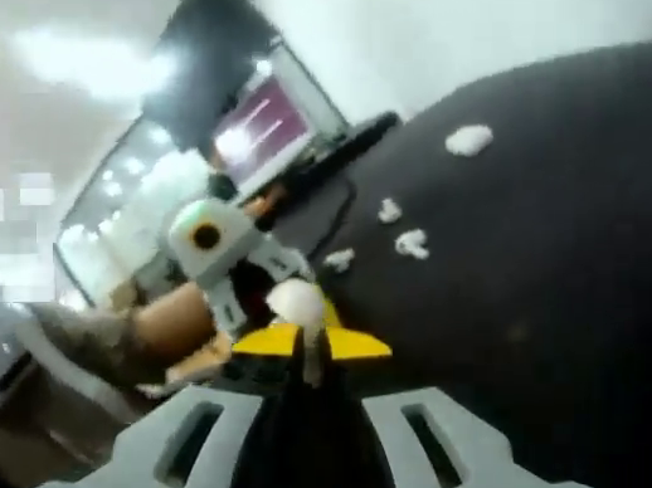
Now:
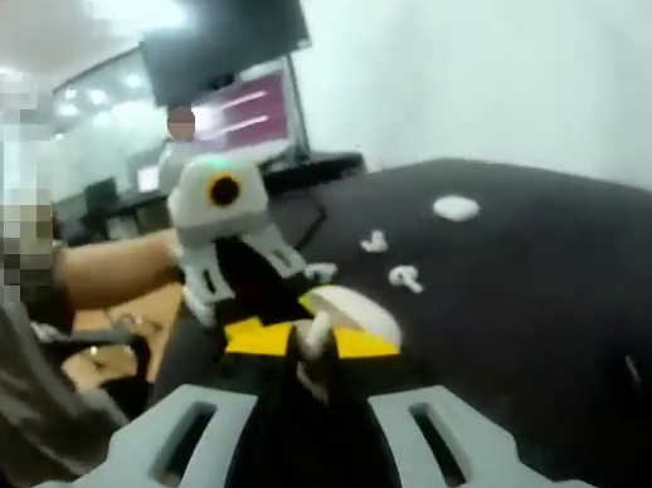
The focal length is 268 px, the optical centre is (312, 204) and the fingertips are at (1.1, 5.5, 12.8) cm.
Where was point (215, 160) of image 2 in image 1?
[190, 215]
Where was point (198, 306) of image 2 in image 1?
[228, 336]
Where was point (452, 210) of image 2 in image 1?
[463, 145]
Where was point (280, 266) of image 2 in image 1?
[276, 272]
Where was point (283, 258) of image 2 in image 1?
[280, 263]
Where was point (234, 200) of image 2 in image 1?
[220, 238]
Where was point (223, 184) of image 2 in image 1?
[202, 232]
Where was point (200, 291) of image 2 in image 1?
[225, 324]
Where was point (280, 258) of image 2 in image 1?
[277, 264]
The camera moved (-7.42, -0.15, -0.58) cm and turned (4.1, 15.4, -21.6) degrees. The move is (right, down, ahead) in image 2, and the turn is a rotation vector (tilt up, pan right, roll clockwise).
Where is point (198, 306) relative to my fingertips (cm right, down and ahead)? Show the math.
Same point in image 1: (228, 336)
Lens distortion: too large to triangulate
Estimated depth ≈ 15.6 cm
Right of the camera ≈ -7.6 cm
Down from the camera ≈ 6.7 cm
From the fingertips = (right, down, depth) - fingertips = (-7.6, 6.7, 15.6) - (1.1, 5.5, 12.8) = (-8.7, 1.2, 2.8) cm
Is that point where the fingertips would close? no
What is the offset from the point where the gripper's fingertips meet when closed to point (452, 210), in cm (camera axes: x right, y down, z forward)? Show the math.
Same point in image 1: (463, 145)
Lens distortion: large, but it has little effect on this depth
With the camera's turn undone = (463, 145) rotated by (-4.1, -15.4, 21.6) degrees = (386, 210)
Shift in x = 386 - 452 = -66 px
Pixels from centre = 386 - 312 = 74 px
Depth = (focal length · move right - pixels from centre · move ahead) / shift = (268 · (-7.42) - 74 · (-0.58)) / (-66) = (-1988.56 - (-42.92)) / (-66) = -1945.64 / (-66) = 29.5 cm
Right of the camera ≈ 17.0 cm
Down from the camera ≈ 0.8 cm
From the fingertips = (right, down, depth) - fingertips = (17.0, 0.8, 29.5) - (1.1, 5.5, 12.8) = (15.9, -4.7, 16.7) cm
Is that point where the fingertips would close? no
